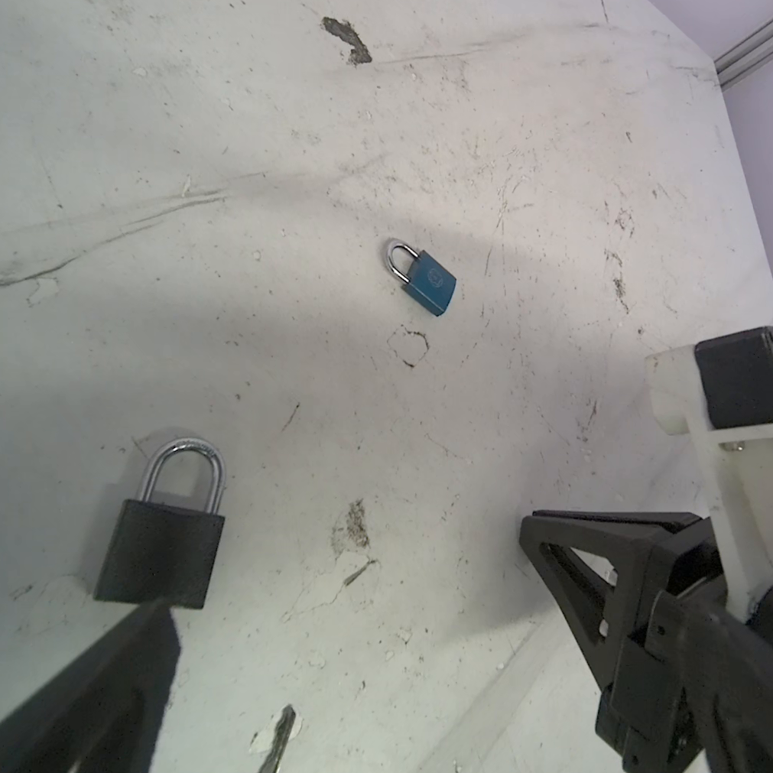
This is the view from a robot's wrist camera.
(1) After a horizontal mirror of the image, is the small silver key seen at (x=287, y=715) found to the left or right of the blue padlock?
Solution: Right.
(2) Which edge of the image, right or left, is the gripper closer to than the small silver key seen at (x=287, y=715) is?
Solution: Right.
